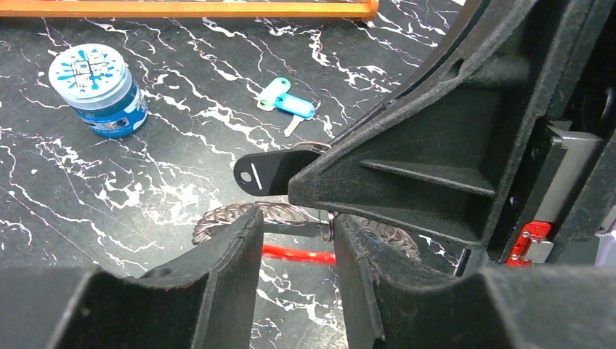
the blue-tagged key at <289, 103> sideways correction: Left: 0.5in
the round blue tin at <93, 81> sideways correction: Left: 7.3in
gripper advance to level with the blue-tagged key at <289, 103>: 8.8in
